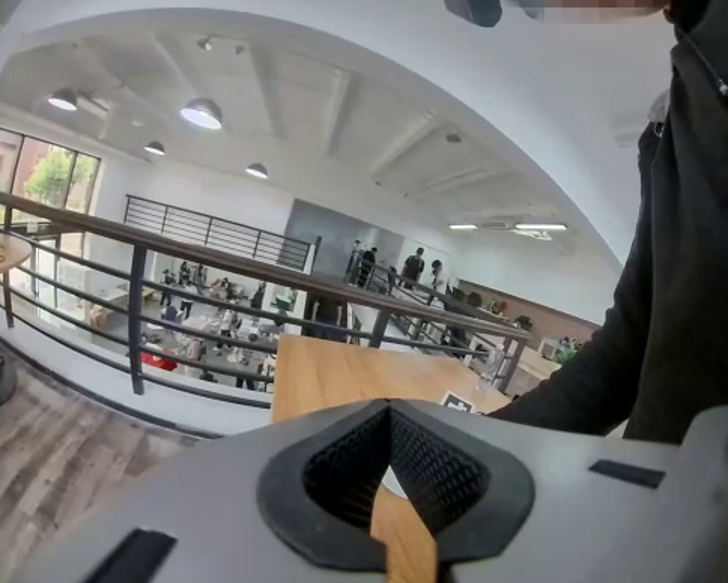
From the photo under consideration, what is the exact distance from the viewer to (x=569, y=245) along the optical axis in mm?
3432

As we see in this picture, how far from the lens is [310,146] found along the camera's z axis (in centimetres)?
482.7

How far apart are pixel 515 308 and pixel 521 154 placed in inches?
168.51

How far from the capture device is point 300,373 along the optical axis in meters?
0.752

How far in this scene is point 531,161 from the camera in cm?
120.2

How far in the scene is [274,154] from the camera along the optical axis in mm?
4856

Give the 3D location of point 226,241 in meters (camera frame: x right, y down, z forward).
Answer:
(-3.354, -1.209, 5.142)

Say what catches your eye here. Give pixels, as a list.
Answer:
- railing (140,272)

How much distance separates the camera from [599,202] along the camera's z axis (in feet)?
4.814

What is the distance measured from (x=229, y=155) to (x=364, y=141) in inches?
126.34

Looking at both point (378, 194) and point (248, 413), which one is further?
point (378, 194)

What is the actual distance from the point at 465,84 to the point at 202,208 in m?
5.981

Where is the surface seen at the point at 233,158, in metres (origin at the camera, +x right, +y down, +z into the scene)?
(-3.111, -3.081, 4.624)

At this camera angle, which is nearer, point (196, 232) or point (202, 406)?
point (202, 406)

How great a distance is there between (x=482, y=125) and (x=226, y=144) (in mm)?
5758

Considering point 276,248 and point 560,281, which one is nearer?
point 560,281

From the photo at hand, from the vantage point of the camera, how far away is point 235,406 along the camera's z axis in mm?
1052

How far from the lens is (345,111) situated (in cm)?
332.0
